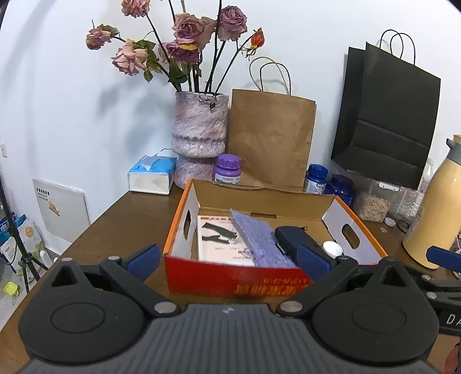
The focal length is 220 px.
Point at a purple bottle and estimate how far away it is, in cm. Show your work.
Location: (228, 172)
Opposite edges: (214, 167), (240, 169)
Size in pixels = sqrt((240 - 214)^2 + (169 - 167)^2) = 26 px
True size: about 5.9 cm
Distance = focal length * true size / size in pixels = 220 * 5.9 / 26 = 49.9 cm
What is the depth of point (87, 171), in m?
0.681
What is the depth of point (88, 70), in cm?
51.7
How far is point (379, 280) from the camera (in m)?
0.064
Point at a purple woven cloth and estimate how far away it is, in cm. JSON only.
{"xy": [256, 233], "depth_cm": 36.1}
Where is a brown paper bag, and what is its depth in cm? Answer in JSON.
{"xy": [271, 127], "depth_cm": 47.3}
